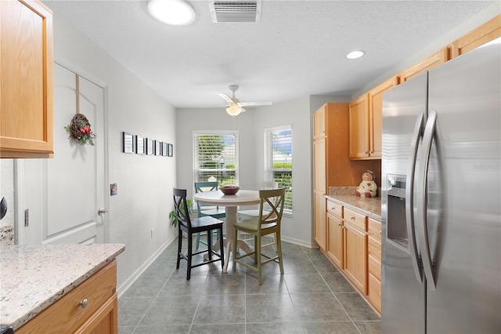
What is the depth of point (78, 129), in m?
1.910
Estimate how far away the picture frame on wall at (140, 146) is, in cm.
303.3
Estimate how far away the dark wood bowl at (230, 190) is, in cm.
333.8
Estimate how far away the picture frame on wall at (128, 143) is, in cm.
270.0
